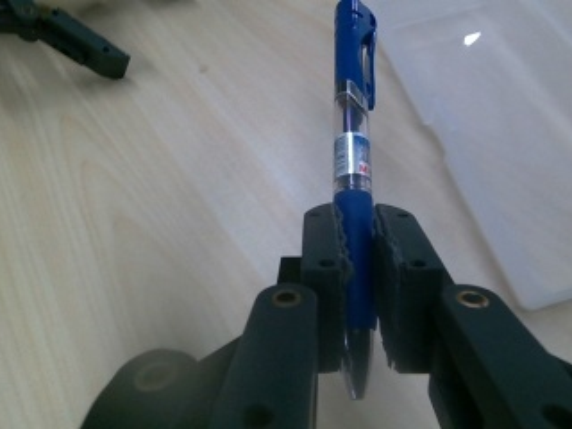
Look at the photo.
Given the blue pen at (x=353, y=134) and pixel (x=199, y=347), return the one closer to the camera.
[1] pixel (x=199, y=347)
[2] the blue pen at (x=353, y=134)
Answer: [2]
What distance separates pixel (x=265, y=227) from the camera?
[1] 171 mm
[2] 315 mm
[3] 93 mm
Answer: [1]
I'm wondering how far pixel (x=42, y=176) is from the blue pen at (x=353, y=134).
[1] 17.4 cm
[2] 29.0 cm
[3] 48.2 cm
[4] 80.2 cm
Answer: [1]
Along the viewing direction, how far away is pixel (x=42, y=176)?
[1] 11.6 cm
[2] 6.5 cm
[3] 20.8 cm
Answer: [3]
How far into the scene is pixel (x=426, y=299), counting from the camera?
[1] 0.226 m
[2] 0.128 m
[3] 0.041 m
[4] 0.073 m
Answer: [4]
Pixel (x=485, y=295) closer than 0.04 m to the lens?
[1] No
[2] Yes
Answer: [1]
